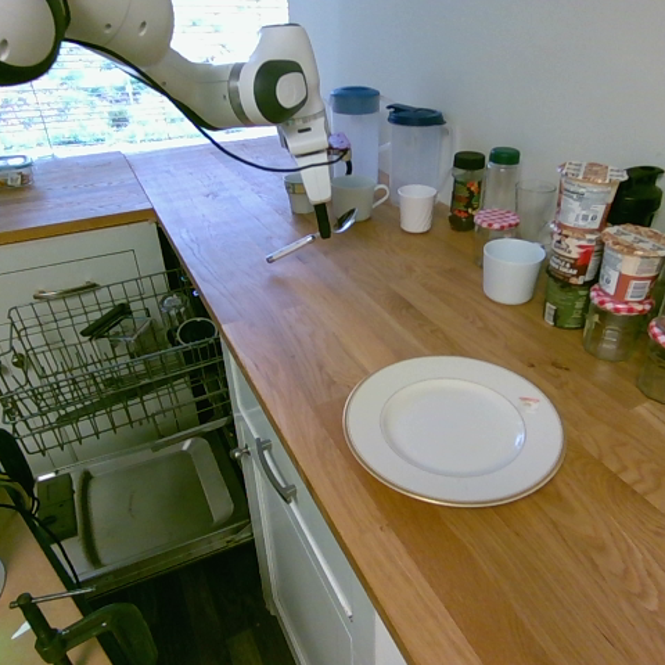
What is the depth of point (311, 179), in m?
0.84
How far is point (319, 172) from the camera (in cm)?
83.5
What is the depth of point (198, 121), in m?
0.81
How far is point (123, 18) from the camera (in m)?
0.54
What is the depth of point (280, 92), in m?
0.75
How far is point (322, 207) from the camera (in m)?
0.95
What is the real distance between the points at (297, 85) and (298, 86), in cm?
0.4
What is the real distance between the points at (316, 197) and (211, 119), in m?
0.19
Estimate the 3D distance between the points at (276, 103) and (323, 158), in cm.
11.4
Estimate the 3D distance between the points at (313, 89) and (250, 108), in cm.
13.1
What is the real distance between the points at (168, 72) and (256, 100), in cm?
12.2
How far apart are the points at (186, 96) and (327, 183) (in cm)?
23.7
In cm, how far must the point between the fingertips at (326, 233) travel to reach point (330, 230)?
1.5
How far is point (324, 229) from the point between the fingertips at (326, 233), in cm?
1.7
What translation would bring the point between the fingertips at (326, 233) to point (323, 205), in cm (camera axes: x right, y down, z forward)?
-0.1, -4.0, -4.9
